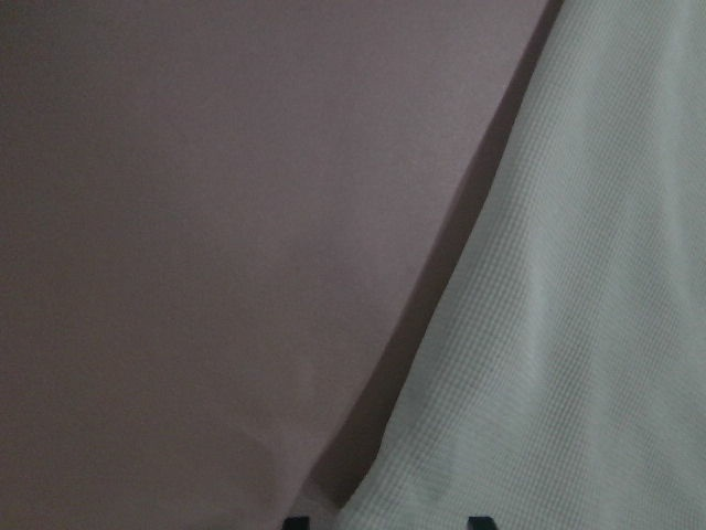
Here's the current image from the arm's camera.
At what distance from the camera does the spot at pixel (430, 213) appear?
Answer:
Its depth is about 0.182 m.
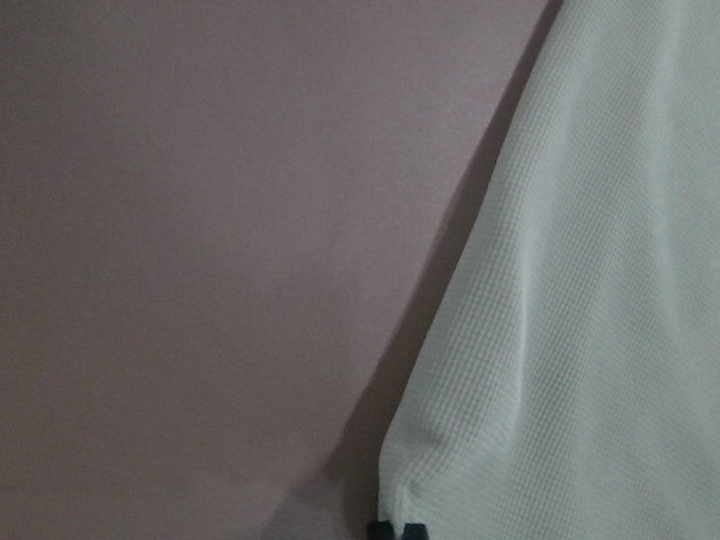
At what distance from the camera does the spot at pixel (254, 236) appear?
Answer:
Its depth is about 0.167 m.
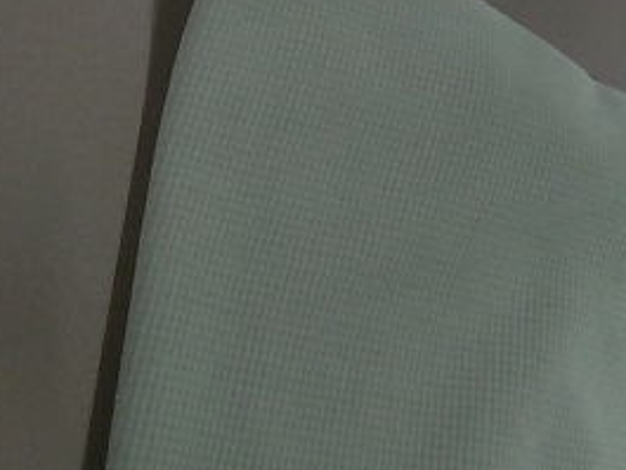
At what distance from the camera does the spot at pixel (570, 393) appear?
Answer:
Its depth is about 0.304 m.
